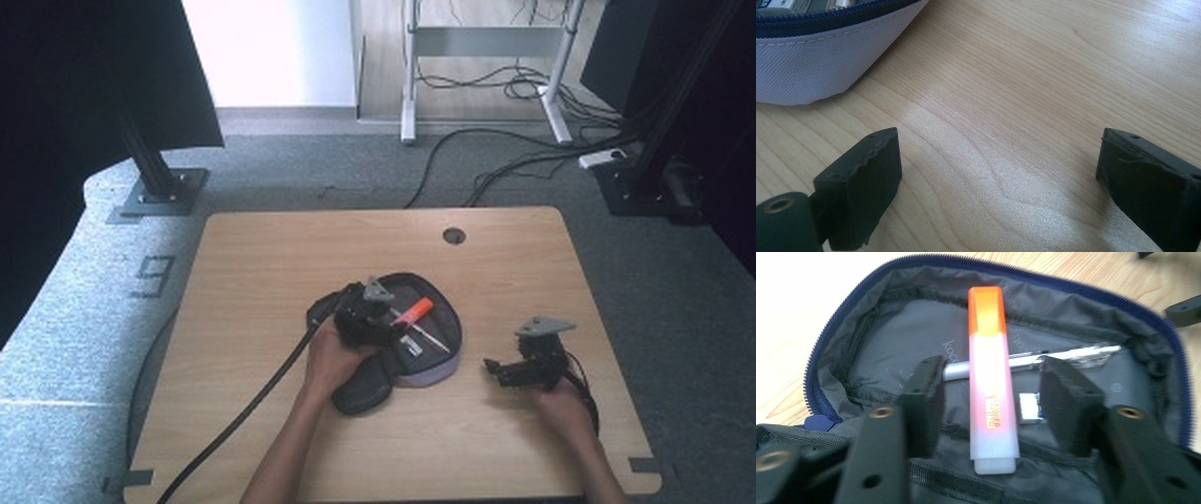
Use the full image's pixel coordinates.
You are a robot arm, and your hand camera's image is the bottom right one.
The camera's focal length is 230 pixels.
i wonder if the highlighter at (992, 382) is wider than 0.05 meters
Answer: nope
